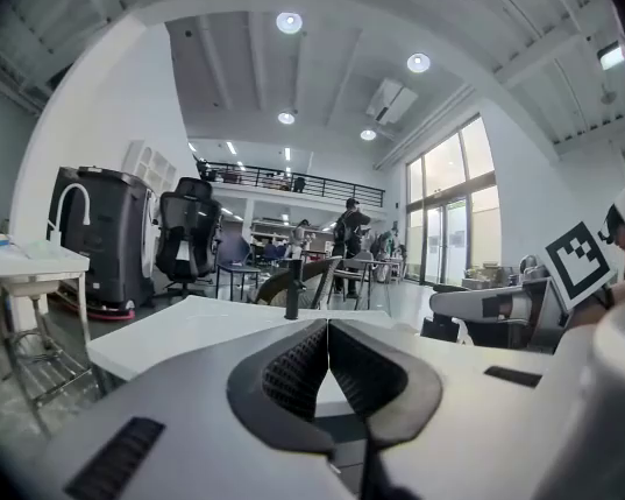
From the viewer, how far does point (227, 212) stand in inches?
258.08

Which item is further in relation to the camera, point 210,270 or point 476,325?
point 210,270

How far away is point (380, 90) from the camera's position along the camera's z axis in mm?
3480

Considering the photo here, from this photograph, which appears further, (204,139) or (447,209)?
(204,139)

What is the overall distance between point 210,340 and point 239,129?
7818 mm

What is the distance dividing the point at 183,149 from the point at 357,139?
6150 mm

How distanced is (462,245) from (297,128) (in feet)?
22.378

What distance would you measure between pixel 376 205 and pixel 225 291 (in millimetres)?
6332

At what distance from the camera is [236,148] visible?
6.582m

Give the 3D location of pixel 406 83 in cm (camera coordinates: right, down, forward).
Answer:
(253.4, -455.9, 322.4)

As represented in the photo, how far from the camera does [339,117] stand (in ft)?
17.686

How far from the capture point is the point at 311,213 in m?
6.919

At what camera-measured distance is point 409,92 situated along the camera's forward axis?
3213 mm

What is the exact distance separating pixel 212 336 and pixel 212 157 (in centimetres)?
896.3

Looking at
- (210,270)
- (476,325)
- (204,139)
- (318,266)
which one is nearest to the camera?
(476,325)

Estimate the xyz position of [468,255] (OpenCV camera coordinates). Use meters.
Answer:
(3.545, 0.201, 3.188)

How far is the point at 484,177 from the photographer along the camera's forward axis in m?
2.671

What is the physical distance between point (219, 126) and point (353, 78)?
5.275m

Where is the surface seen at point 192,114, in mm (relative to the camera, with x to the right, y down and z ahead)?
(-4923, -5247, 5180)

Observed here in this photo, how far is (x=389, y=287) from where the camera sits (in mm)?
4293

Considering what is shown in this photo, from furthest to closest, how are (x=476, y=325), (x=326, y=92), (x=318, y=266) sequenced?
(x=326, y=92), (x=318, y=266), (x=476, y=325)

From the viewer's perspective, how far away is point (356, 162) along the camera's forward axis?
6.537m
